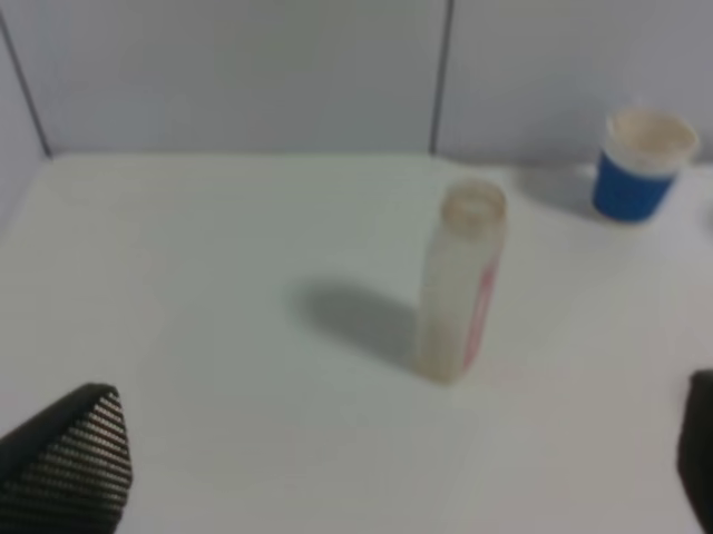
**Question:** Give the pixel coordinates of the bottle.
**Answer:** (459, 284)

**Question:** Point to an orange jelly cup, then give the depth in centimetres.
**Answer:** I can't answer that: there isn't an orange jelly cup in the photo.

